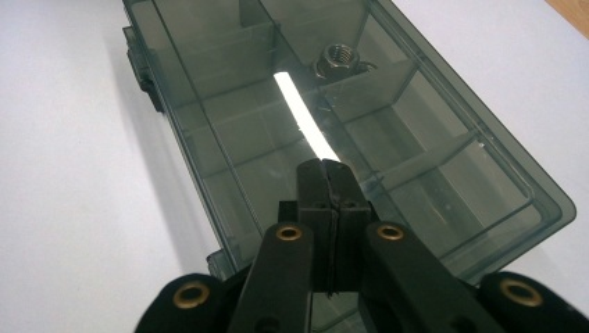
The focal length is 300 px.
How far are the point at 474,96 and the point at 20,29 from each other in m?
0.264

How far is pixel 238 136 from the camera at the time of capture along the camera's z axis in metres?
0.138

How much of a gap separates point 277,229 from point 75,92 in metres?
0.166

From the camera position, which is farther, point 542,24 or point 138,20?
point 542,24

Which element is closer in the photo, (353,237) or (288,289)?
(288,289)

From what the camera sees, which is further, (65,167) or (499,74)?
(499,74)

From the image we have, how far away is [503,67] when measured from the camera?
0.728 ft

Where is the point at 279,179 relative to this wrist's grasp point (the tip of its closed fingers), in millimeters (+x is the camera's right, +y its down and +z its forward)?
(-16, -2, 48)

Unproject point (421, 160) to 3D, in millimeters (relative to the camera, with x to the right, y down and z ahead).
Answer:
(58, -3, 136)

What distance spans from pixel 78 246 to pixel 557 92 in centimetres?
31.3

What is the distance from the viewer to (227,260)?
8.9 cm

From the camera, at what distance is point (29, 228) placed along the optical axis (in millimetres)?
137

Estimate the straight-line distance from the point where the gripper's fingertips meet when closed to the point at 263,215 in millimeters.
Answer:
43

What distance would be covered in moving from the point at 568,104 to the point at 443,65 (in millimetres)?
134

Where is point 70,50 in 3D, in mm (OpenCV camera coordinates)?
(-137, -72, 184)

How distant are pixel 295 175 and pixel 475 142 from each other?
0.090 meters

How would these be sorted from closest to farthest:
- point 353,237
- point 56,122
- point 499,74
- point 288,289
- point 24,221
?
point 288,289
point 353,237
point 24,221
point 56,122
point 499,74

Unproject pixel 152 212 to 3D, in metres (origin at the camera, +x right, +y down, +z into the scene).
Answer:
(-0.069, 0.022, 0.146)

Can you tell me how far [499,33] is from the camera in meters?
0.239

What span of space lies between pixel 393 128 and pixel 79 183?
6.86 inches

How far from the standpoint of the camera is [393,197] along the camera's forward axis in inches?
6.43

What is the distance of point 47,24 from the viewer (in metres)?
0.191

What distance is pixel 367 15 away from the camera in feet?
0.587

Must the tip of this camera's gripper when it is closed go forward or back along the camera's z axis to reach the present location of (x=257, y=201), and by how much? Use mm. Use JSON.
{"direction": "forward", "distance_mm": 38}

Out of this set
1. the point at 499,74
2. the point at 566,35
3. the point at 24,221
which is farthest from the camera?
the point at 566,35

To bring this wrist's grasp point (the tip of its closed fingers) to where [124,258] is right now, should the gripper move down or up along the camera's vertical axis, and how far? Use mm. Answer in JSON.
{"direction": "down", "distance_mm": 33}

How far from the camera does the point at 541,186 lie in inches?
4.93
